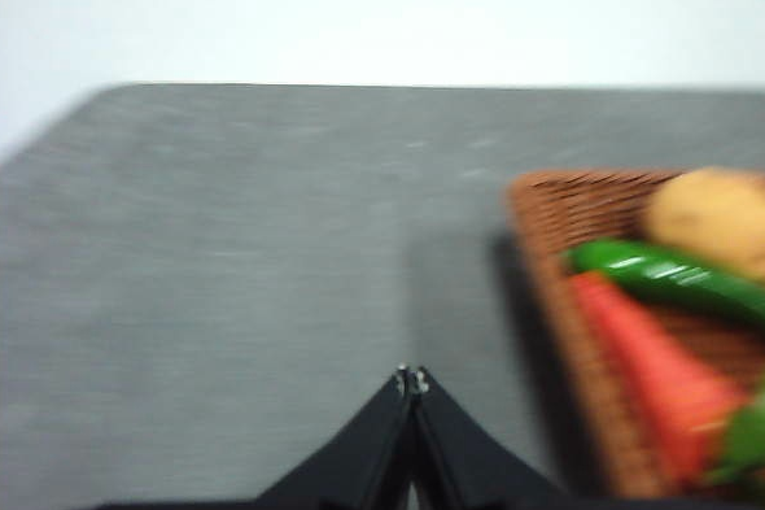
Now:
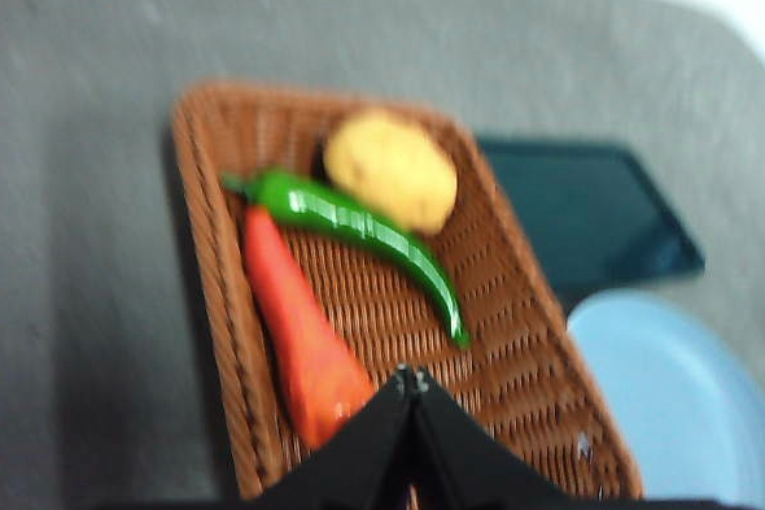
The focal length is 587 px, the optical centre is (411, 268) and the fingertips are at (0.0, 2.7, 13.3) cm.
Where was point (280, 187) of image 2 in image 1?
[608, 245]
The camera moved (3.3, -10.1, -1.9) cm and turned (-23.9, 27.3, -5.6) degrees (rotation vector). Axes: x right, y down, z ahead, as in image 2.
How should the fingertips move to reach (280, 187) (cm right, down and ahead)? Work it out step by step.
Match in image 1: (608, 245)
Lens distortion: small
With the camera's turn undone = (608, 245) rotated by (23.9, -27.3, 5.6) degrees = (337, -10)
Parallax in y = -10 - 187 = -197 px
Pixels from centre = -10 - 268 = -278 px
Depth = (focal length * move down - pixels from centre * move ahead) / parallax = (587 * (-10.1) - (-278) * (-1.9)) / (-197) = (-5928.7 - 528.2) / (-197) = -6456.9 / (-197) = 32.8 cm
Right of the camera = (x - centre x) * depth / focal length = (280 - 411) * 32.8 / 587 = -7.3 cm
Down from the camera = (y - centre y) * depth / focal length = (187 - 268) * 32.8 / 587 = -4.5 cm
Offset = (right, down, depth) - fingertips = (-7.3, -4.5, 32.8) - (0.0, 2.7, 13.3) = (-7.3, -7.2, 19.5) cm
Between the fingers? no
